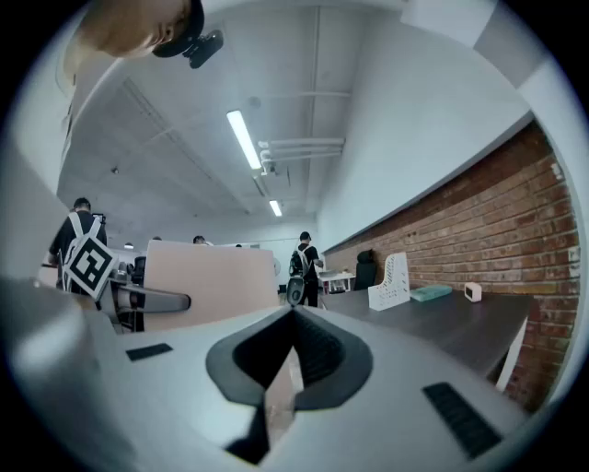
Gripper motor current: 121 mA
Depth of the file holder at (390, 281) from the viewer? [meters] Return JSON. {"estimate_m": 0.68}
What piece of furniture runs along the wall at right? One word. Table
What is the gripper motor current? The gripper motor current is 121 mA.
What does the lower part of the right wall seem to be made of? It seems to be made of reddish-brown bricks.
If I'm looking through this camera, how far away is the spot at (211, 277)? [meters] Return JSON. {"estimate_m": 0.20}
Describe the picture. A fisheye view over a gripper shows a large room with a dark table by the right wall, a pale pink panel at left, and a few people in the background.
